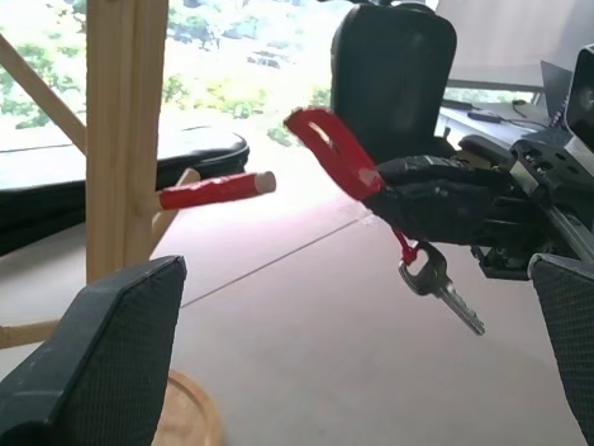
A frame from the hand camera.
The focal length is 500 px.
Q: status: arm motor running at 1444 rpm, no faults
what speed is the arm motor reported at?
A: 1444 rpm
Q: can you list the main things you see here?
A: key on a red strap, black robot hand, wooden stand with a red-wrapped peg, black chair, laptop
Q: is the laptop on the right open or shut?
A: the laptop looks open, with its screen up.
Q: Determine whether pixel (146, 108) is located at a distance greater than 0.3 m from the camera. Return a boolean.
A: False
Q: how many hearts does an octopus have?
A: an octopus has three hearts.
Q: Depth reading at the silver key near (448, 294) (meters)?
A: It's roughly 0.24 m from the lens.
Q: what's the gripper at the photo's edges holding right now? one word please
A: nothing
